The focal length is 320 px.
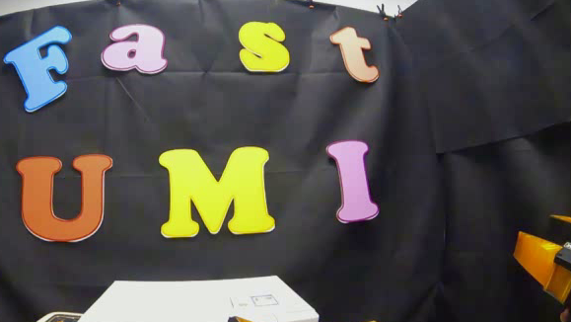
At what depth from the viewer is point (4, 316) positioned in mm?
560

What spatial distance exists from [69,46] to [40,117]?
1.024 ft

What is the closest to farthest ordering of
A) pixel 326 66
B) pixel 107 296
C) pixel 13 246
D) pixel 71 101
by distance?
pixel 107 296 < pixel 13 246 < pixel 71 101 < pixel 326 66

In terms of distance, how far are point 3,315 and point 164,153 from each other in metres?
0.80

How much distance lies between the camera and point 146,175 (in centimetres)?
84.4

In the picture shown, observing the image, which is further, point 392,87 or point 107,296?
point 392,87

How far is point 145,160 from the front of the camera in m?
0.85

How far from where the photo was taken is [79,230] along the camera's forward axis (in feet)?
2.38

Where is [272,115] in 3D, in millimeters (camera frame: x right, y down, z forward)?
(-36, -167, 1024)

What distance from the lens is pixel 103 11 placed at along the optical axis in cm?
90.7

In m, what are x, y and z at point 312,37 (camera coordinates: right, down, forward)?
(0.144, -0.538, 1.168)

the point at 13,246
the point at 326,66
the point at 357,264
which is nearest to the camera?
the point at 13,246

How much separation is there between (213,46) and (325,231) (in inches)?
30.54

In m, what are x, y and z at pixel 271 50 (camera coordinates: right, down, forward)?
(-0.021, -0.444, 1.088)

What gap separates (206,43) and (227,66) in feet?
0.40

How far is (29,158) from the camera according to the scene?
0.70 m

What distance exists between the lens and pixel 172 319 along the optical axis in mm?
407

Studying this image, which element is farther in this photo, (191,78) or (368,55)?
(368,55)

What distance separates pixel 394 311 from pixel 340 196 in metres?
0.50

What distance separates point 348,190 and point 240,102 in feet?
1.53

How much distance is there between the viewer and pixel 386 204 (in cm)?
104.2

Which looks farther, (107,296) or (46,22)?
(46,22)

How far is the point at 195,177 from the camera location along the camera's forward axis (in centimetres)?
89.4
